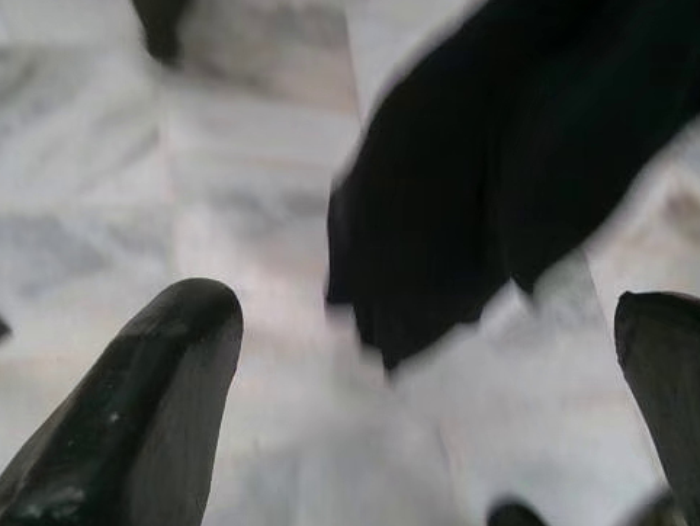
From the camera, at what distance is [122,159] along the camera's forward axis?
0.853 m

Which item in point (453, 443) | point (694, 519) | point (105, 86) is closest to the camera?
point (694, 519)

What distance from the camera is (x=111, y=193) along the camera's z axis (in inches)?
32.67

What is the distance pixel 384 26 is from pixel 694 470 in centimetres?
103.5

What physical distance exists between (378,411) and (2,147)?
2.089 ft

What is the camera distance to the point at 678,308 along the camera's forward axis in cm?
8.3

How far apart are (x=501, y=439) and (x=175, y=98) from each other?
2.208ft

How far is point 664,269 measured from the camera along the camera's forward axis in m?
0.878

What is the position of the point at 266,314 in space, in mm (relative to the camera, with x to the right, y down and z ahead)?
(-106, 67, 774)

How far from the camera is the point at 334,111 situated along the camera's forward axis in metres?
0.922

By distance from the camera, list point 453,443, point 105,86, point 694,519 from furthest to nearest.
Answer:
point 105,86 → point 453,443 → point 694,519

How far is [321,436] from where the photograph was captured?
2.315 ft

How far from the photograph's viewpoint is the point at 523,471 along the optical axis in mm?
711

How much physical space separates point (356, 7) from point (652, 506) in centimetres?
90.6

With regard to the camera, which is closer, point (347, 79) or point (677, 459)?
point (677, 459)

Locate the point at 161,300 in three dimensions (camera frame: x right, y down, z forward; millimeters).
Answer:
(-27, 5, 88)

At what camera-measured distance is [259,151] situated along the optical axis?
0.879 m

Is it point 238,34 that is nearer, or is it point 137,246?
point 137,246

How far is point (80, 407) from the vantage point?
0.211 ft

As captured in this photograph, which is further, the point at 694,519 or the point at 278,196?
the point at 278,196

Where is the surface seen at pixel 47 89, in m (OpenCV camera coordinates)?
(-0.448, -0.258, 0.889)

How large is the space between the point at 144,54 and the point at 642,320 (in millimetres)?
975

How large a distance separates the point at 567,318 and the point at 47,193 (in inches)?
29.03
